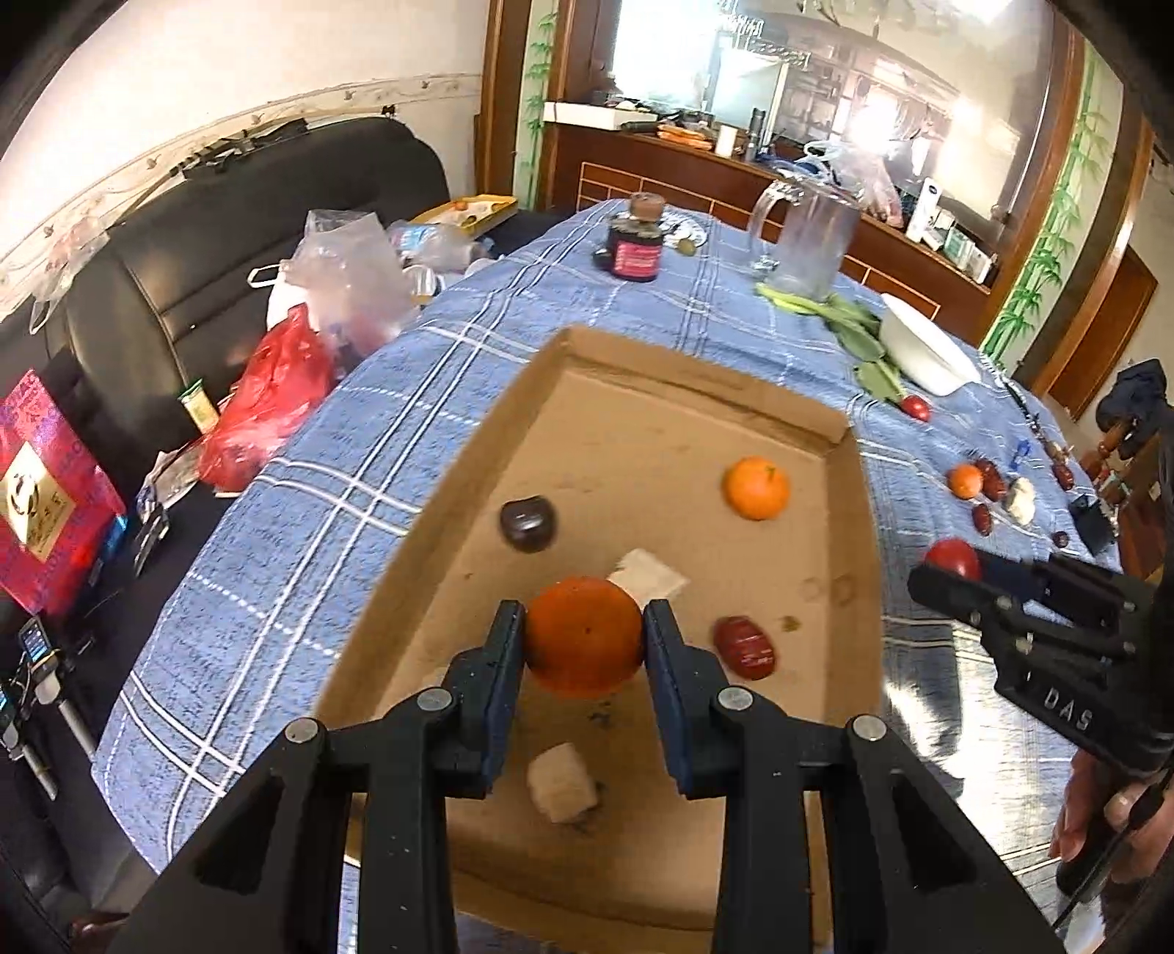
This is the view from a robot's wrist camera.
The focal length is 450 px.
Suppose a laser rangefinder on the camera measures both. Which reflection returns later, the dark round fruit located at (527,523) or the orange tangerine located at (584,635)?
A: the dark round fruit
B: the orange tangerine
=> A
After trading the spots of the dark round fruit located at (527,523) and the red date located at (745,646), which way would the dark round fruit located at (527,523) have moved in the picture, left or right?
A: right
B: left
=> A
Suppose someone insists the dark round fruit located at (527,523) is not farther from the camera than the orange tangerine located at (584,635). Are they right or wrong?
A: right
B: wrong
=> B
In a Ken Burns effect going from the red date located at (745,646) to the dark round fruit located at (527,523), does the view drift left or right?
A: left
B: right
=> A
